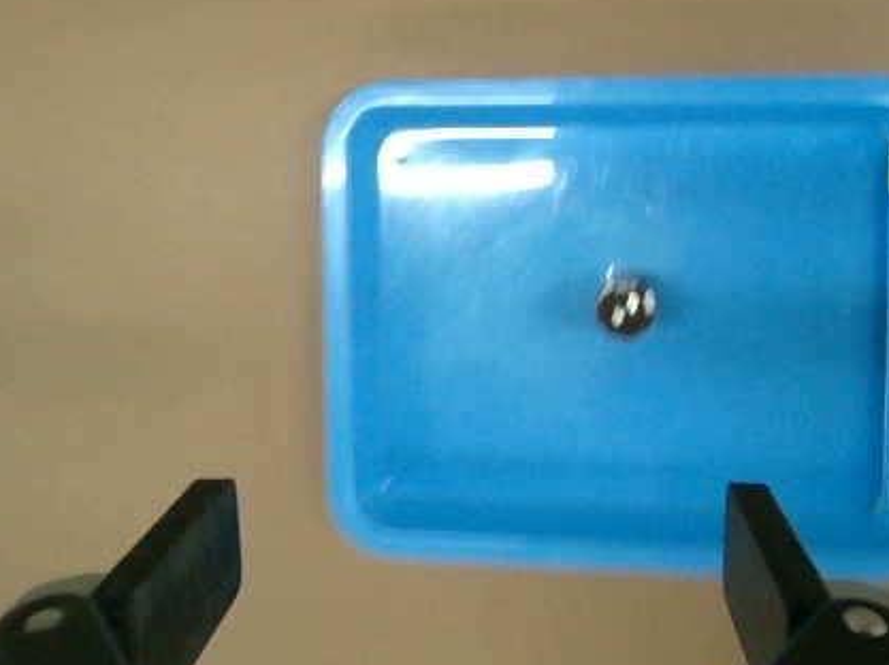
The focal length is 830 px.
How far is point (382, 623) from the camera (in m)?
0.487
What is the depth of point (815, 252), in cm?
45.4
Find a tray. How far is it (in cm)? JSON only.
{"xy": [421, 423], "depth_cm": 48.1}
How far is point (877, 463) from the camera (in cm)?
45.5
